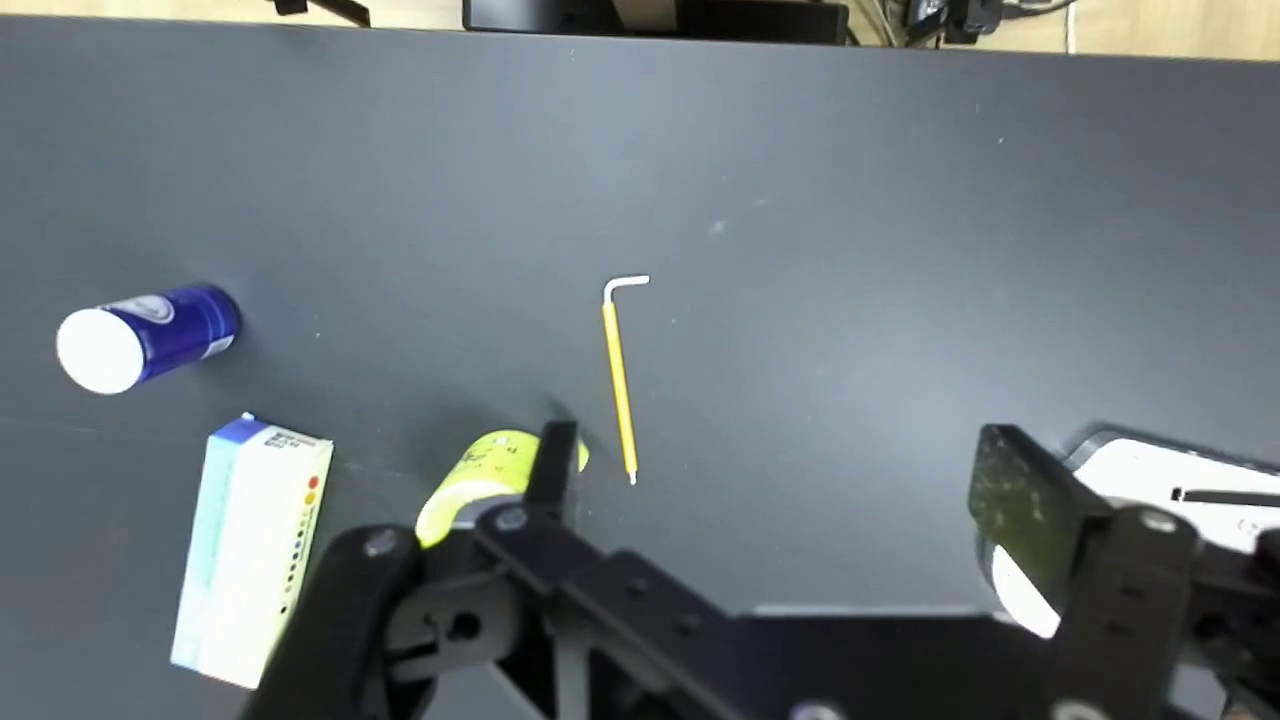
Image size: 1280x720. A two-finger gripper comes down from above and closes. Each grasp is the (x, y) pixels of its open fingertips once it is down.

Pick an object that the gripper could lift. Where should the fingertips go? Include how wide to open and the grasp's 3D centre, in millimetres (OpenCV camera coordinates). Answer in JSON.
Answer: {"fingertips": [[108, 286], [162, 391]], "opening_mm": 74, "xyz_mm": [-332, -16, 480]}

